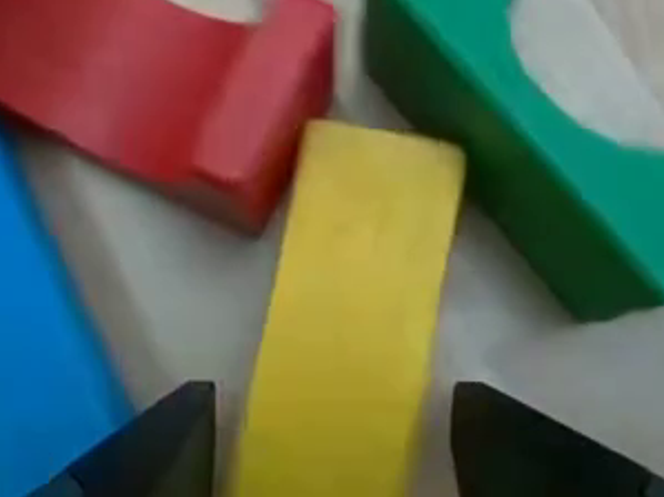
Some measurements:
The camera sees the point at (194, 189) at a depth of 11 centimetres.
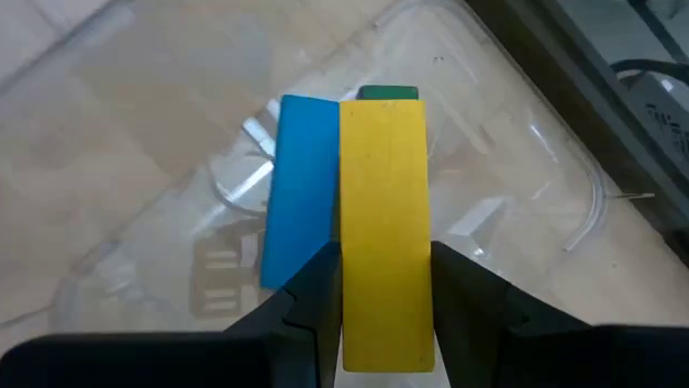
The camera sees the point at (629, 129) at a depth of 16 centimetres.
